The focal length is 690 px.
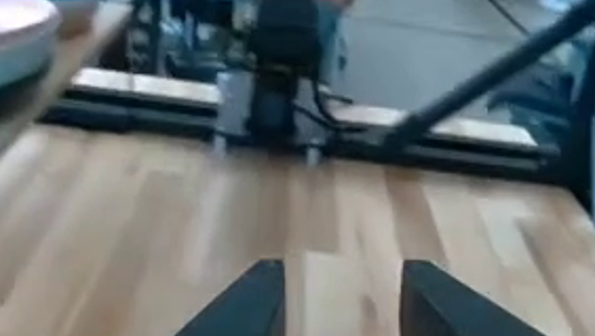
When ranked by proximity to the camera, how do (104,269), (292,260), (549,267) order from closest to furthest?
(104,269)
(292,260)
(549,267)

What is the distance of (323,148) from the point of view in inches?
31.59

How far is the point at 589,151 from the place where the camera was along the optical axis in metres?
0.798

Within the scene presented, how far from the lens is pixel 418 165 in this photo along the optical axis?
0.815 meters

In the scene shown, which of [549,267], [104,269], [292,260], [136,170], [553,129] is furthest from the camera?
[553,129]

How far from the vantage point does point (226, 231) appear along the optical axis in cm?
63.2

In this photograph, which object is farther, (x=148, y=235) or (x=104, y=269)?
(x=148, y=235)

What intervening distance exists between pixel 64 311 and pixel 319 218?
268 mm

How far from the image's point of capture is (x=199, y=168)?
2.426 feet

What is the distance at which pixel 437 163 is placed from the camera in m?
0.814

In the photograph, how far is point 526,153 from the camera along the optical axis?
2.821ft

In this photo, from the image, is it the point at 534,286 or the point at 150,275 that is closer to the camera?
the point at 150,275

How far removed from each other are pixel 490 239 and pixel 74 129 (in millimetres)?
472

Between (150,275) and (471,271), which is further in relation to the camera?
(471,271)

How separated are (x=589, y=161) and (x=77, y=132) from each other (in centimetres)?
59.4

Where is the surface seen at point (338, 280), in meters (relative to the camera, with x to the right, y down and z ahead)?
(0.035, 0.096, 0.587)

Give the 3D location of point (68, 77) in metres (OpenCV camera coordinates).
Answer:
(-0.176, -0.070, 0.524)

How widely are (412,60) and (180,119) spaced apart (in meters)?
2.858

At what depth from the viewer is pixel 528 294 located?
608mm

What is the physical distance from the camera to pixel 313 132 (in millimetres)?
803

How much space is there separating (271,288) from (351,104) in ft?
2.852

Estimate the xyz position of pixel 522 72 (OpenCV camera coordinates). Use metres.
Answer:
(0.256, -0.108, 0.783)

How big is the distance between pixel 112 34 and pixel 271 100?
0.204m
